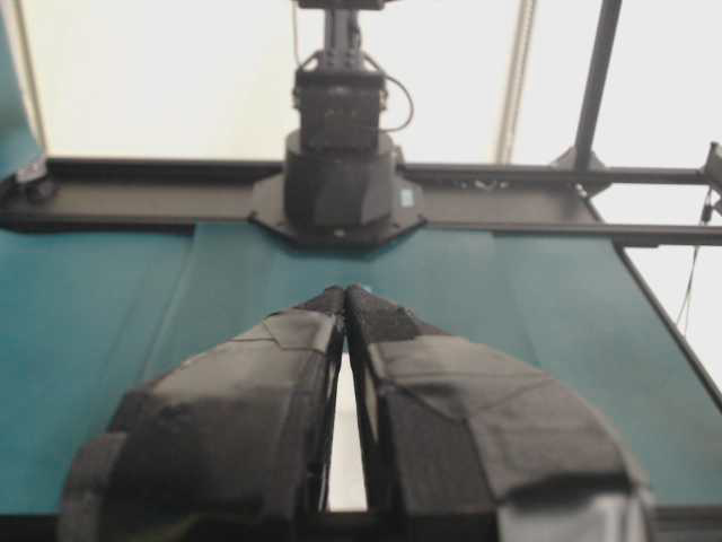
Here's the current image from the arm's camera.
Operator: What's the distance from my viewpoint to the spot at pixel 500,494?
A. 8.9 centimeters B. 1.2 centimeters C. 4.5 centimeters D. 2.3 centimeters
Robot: A.
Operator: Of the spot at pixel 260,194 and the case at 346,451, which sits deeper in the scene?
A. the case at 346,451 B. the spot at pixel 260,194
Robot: B.
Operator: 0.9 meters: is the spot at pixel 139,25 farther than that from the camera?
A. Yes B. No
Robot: A.
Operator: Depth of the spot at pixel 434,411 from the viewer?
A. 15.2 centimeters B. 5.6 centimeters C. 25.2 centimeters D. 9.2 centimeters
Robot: D.
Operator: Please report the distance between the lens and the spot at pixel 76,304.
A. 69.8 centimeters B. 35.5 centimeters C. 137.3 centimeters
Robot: A.
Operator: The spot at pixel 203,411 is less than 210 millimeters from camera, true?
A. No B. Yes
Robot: B.
